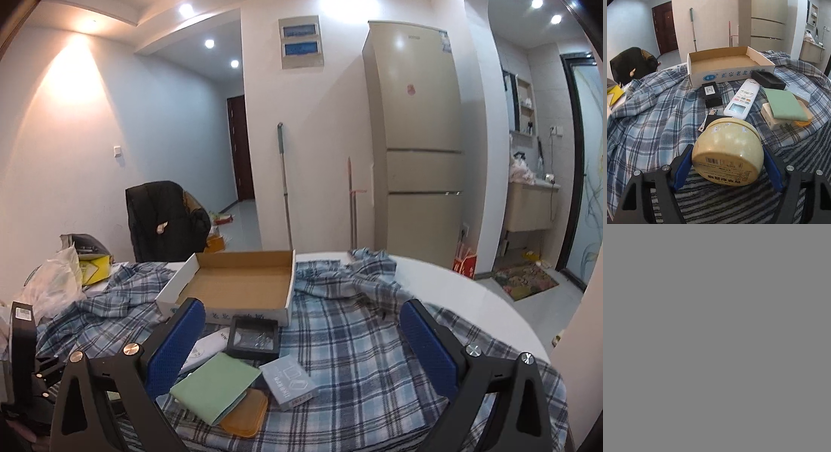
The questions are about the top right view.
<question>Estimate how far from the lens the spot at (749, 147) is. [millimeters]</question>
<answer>about 79 millimeters</answer>
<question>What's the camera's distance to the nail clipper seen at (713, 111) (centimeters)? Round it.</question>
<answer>about 20 centimeters</answer>
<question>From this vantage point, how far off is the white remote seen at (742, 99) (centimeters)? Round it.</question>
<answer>about 20 centimeters</answer>
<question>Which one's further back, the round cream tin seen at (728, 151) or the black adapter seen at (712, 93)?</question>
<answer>the black adapter</answer>
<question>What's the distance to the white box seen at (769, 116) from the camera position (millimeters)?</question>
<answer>about 167 millimeters</answer>
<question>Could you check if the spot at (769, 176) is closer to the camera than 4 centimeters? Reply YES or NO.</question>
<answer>NO</answer>
